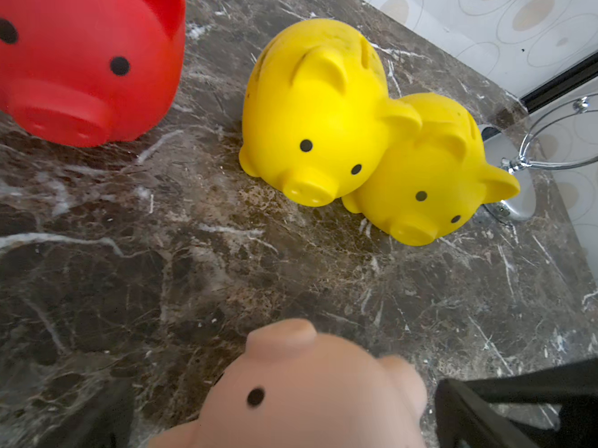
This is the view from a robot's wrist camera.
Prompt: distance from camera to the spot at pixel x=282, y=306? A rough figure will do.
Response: About 9 inches

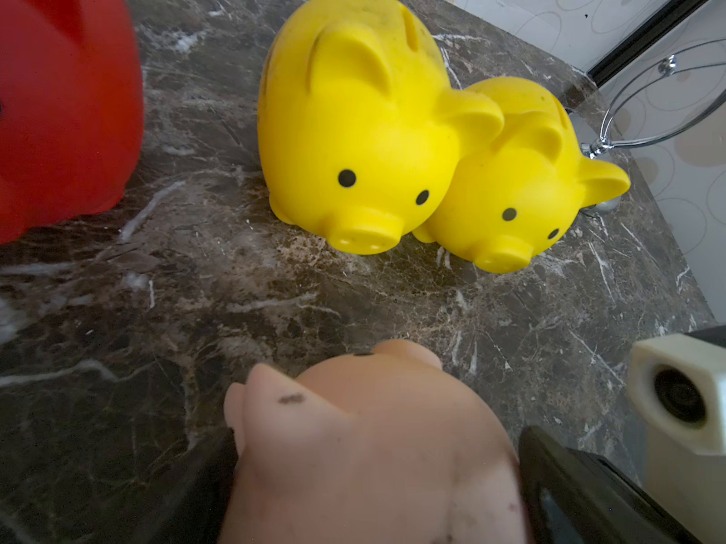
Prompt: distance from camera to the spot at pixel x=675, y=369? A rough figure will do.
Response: About 4 inches

